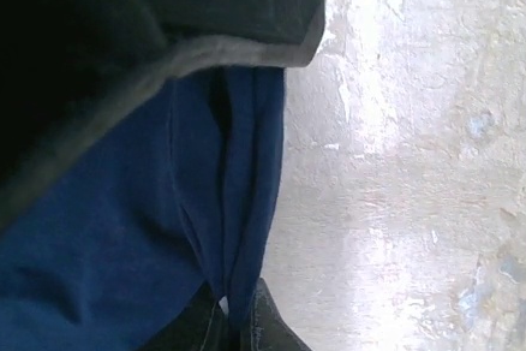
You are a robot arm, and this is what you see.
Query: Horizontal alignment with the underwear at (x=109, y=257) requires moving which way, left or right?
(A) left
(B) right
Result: A
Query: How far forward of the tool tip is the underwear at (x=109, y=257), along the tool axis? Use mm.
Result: 25 millimetres
